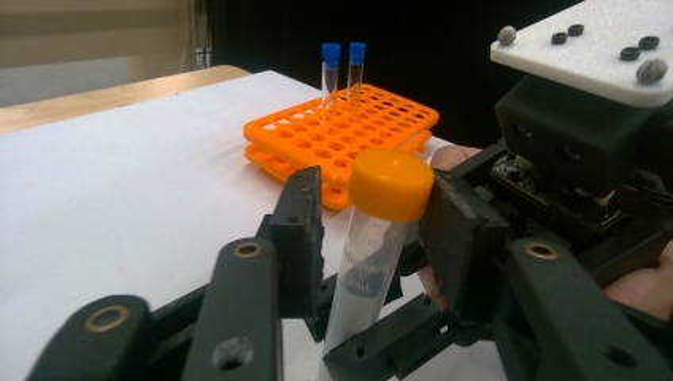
I'm curious how wide the orange cap at [392, 186] is.
2.0 cm.
